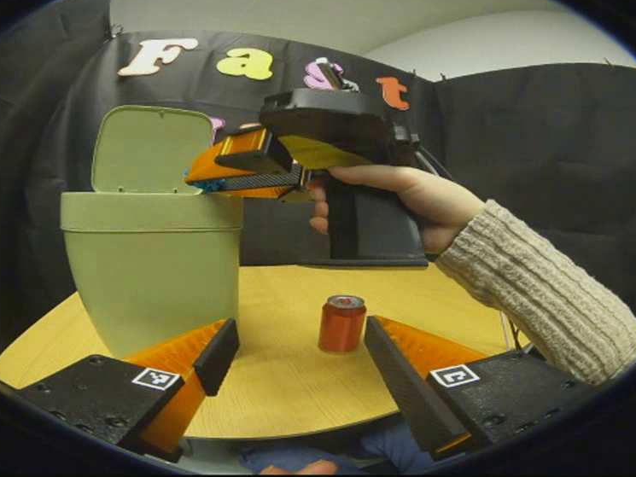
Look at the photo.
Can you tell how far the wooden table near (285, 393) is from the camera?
about 10.9 inches

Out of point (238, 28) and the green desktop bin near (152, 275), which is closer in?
the green desktop bin near (152, 275)

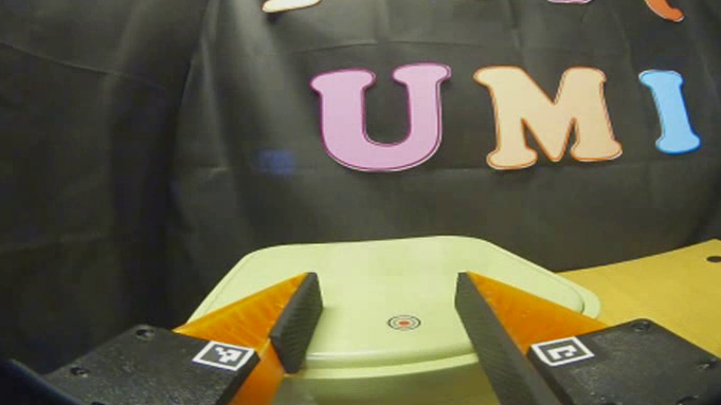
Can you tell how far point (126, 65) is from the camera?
about 21.6 inches

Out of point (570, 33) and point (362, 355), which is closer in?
point (362, 355)

